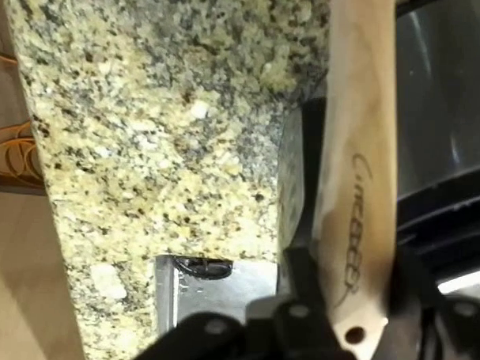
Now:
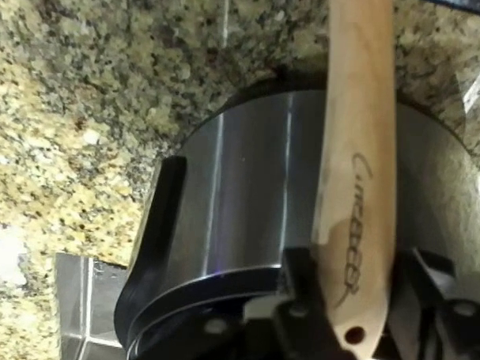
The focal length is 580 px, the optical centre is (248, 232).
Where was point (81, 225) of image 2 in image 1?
[185, 218]
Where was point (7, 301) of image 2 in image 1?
[106, 320]
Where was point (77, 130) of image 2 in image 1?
[185, 103]
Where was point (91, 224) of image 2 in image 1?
[197, 215]
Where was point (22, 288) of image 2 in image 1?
[122, 302]
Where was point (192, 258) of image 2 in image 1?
hidden
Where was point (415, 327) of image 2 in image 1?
on the gripper
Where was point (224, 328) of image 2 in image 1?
on the gripper
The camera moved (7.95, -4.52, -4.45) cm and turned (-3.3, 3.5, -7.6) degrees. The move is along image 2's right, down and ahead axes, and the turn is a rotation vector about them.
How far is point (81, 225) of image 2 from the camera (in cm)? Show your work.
In image 1: (185, 218)
Lens distortion: small
Without the rotation = (185, 218) rotated by (3.3, -3.5, 7.6) degrees = (153, 174)
Disparity in x = 153 - 81 = 72 px
Pixels from centre = 153 - 248 = -95 px
Depth = (focal length * move right - pixels from centre * move ahead) / disparity = (580 * 7.95 - (-95) * (-4.45)) / 72 = (4611 - 422.75) / 72 = 4188.25 / 72 = 58.2 cm
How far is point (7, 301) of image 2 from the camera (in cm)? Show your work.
In image 1: (106, 320)
Lens distortion: small
Without the rotation = (106, 320) rotated by (3.3, -3.5, 7.6) degrees = (61, 265)
Disparity in x = 61 - 7 = 54 px
Pixels from centre = 61 - 248 = -187 px
Depth = (focal length * move right - pixels from centre * move ahead) / disparity = (580 * 7.95 - (-187) * (-4.45)) / 54 = (4611 - 832.15) / 54 = 3778.85 / 54 = 70.0 cm
